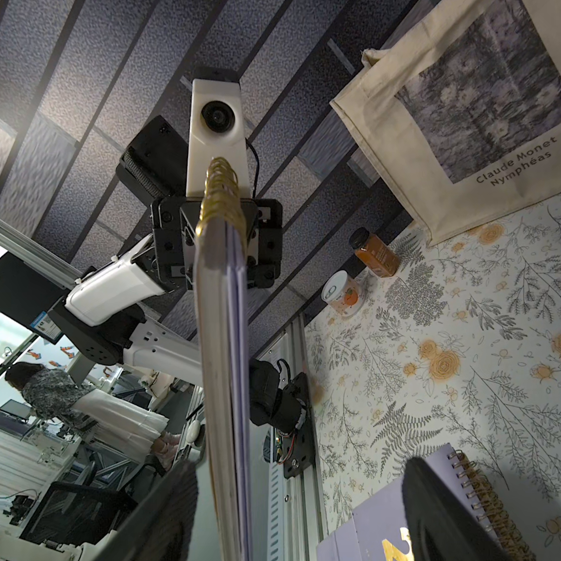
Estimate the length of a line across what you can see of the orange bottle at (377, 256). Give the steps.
True size ≈ 11.3 cm
Endpoints: (353, 232), (394, 273)
Size in pixels = √((394 − 353)² + (273 − 232)²) = 58 px
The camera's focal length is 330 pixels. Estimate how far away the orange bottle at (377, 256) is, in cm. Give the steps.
Distance = focal length × true size ÷ size in pixels = 330 × 11.3 ÷ 58 = 64.3 cm
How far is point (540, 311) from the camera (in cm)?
39.0
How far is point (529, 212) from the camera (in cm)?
48.5
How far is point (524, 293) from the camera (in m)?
0.420
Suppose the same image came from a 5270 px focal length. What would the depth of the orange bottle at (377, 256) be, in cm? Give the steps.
Distance = focal length × true size ÷ size in pixels = 5270 × 11.3 ÷ 58 = 1026.7 cm
